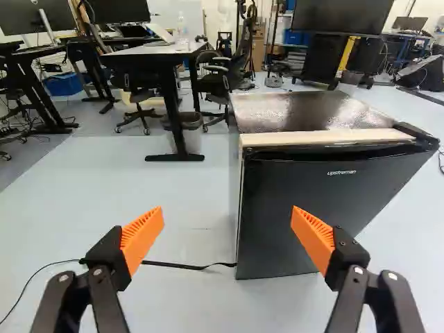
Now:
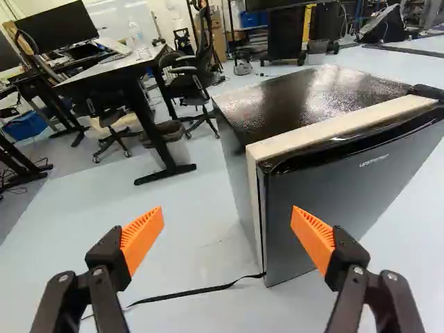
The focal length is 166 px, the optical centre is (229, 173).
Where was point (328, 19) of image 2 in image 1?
[368, 54]
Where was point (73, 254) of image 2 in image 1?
[75, 204]
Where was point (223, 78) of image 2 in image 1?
[252, 85]
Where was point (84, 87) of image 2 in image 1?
[125, 62]
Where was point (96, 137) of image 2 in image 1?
[123, 110]
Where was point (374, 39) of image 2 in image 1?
[411, 83]
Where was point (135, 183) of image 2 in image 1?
[146, 159]
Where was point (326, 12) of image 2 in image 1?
[368, 46]
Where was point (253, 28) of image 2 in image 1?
[294, 46]
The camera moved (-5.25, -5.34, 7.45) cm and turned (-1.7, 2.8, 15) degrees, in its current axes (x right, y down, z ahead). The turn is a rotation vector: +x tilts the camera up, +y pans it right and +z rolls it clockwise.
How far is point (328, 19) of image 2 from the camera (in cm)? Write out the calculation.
Match in image 1: (368, 54)
Lens distortion: too large to triangulate
Estimated depth ~ 321.5 cm
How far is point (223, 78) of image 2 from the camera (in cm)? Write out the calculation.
Match in image 1: (252, 85)
Lens distortion: small
With the camera's turn undone = (252, 85) rotated by (1.7, -2.8, -15) degrees = (220, 77)
Shift in x = 220 - 223 = -3 px, too small to triangulate
Estimated depth ~ 343.7 cm
